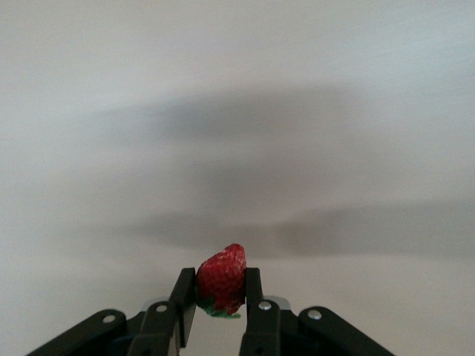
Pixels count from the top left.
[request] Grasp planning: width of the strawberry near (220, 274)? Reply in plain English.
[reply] The true width of the strawberry near (220, 274) is 0.024 m.
